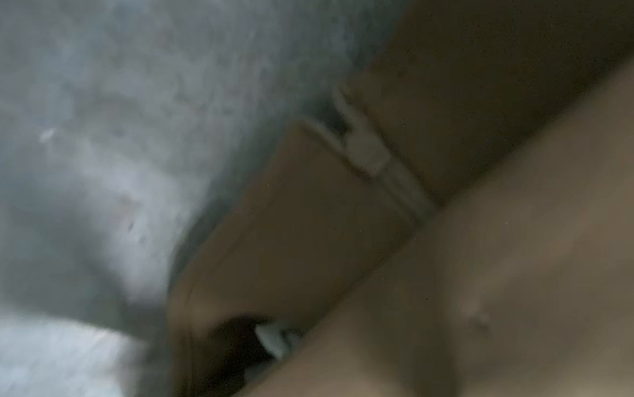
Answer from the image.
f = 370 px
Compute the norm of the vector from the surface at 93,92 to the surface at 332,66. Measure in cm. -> 5.7 centimeters
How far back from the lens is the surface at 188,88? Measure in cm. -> 8.3 centimeters
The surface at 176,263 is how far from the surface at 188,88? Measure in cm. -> 4.6 centimeters
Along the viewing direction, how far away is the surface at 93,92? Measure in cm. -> 7.4 centimeters
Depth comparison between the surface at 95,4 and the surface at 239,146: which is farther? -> The surface at 239,146
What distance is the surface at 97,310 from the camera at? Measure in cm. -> 9.5 centimeters
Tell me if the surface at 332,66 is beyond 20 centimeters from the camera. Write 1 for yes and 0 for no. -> 0
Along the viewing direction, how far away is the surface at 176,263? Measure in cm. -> 10.2 centimeters
